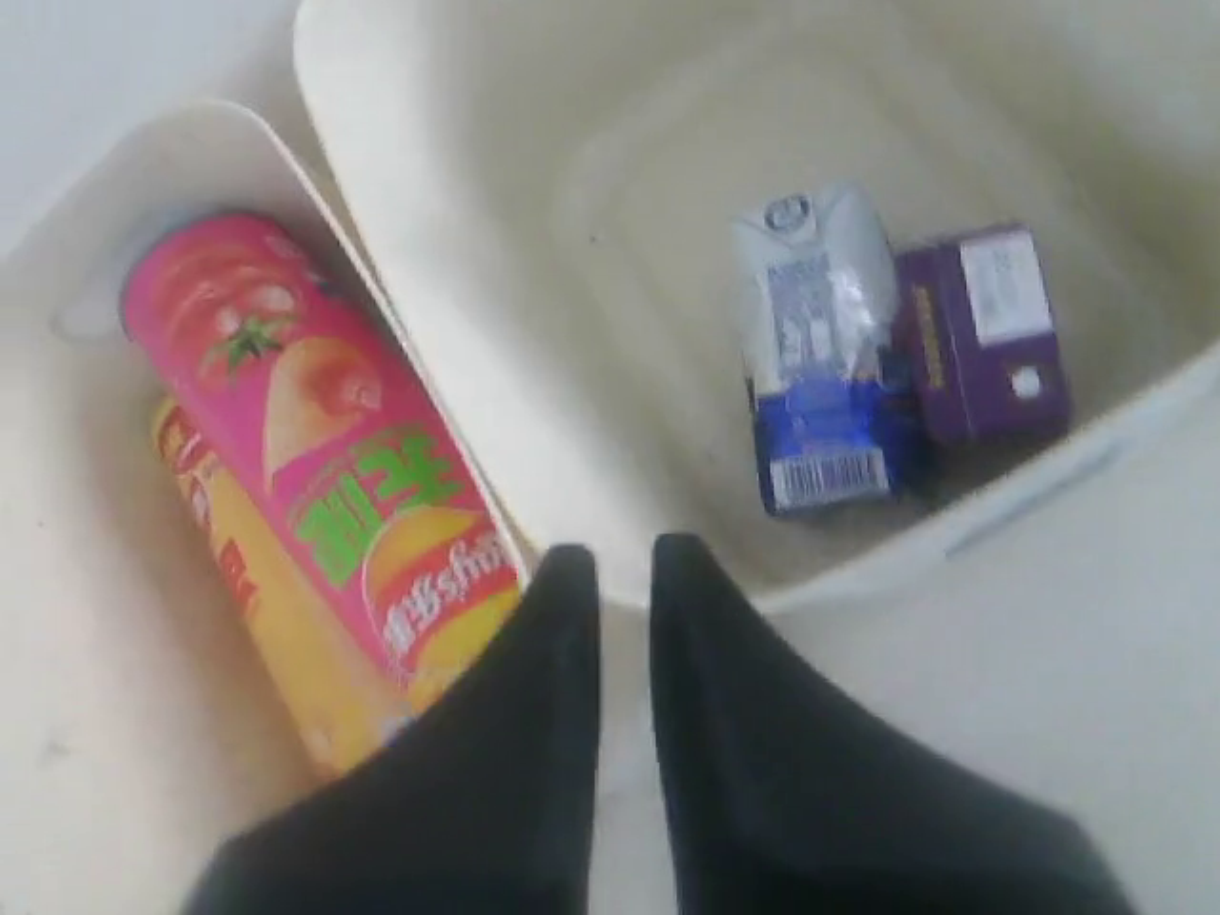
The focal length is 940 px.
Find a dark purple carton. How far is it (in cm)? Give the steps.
Pixel: (982, 334)
Edges: (957, 237), (998, 435)
Span in the image = √((998 - 957)² + (435 - 237)²) = 202 px
Actual span ≈ 5.2 cm
Depth = focal length · actual span / span in the image = 940 · 5.2 / 202 = 24.2 cm
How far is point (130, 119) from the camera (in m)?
0.303
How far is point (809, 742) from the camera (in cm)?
7.5
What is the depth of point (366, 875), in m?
0.052
